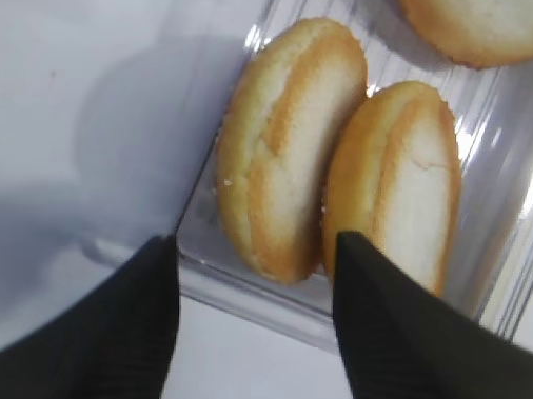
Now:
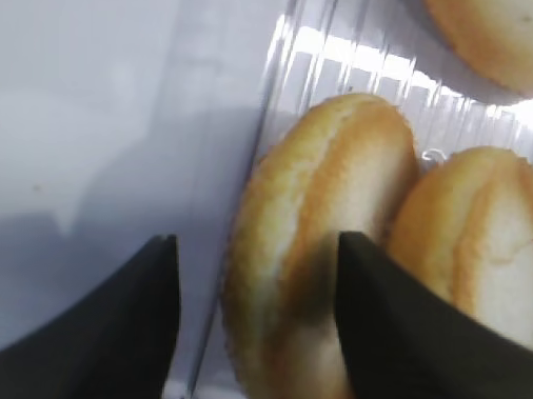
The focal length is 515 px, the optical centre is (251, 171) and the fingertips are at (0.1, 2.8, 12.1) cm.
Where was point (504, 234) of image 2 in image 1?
[423, 147]
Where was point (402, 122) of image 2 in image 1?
[362, 55]
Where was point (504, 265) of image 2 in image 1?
[420, 168]
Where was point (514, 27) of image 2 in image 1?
[450, 1]
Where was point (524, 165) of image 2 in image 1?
[444, 107]
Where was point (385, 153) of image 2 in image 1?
[346, 71]
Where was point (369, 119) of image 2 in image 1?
[338, 37]
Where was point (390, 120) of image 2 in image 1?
[352, 48]
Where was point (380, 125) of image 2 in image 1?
[346, 47]
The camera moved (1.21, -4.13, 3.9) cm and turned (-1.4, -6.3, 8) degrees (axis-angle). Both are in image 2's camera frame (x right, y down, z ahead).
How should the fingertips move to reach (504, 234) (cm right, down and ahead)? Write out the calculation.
Same point in image 1: (423, 147)
Lens distortion: small
Without the rotation = (423, 147) rotated by (1.4, 6.3, -8) degrees = (483, 104)
Parallax in y = 104 - 234 = -130 px
Pixels from centre = 104 - 171 = -67 px
Depth = (focal length × move down - pixels from centre × move ahead) / parallax = (515 × (-4.13) - (-67) × 3.9) / (-130) = (-2126.95 - (-261.3)) / (-130) = -1865.65 / (-130) = 14.4 cm
Right of the camera = (x - centre x) × depth / focal length = (504 - 251) × 14.4 / 515 = 7.1 cm
Down from the camera = (y - centre y) × depth / focal length = (234 - 171) × 14.4 / 515 = 1.8 cm
Offset = (right, down, depth) - fingertips = (7.1, 1.8, 14.4) - (0.1, 2.8, 12.1) = (7.0, -1.0, 2.3) cm
Between the fingers? no
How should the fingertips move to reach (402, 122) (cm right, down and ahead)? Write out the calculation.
Same point in image 1: (362, 55)
Lens distortion: small
Without the rotation = (362, 55) rotated by (1.4, 6.3, -8) degrees = (405, 19)
Parallax in y = 19 - 122 = -103 px
Pixels from centre = 19 - 171 = -152 px
Depth = (focal length × move down - pixels from centre × move ahead) / parallax = (515 × (-4.13) - (-152) × 3.9) / (-103) = (-2126.95 - (-592.8)) / (-103) = -1534.15 / (-103) = 14.9 cm
Right of the camera = (x - centre x) × depth / focal length = (402 - 251) × 14.9 / 515 = 4.4 cm
Down from the camera = (y - centre y) × depth / focal length = (122 - 171) × 14.9 / 515 = -1.4 cm
Offset = (right, down, depth) - fingertips = (4.4, -1.4, 14.9) - (0.1, 2.8, 12.1) = (4.3, -4.2, 2.8) cm
Between the fingers? no
